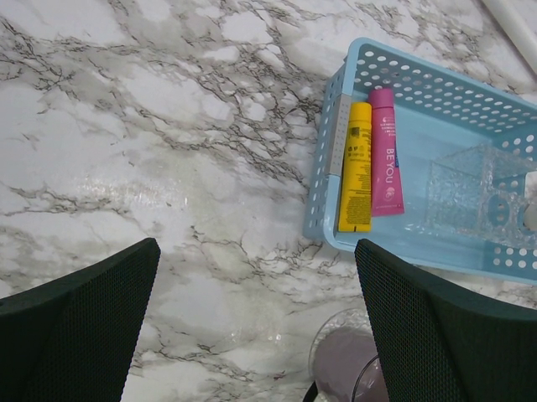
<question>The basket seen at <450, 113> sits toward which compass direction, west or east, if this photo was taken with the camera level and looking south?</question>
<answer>west</answer>
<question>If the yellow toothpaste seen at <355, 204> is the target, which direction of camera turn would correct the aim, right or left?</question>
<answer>right</answer>
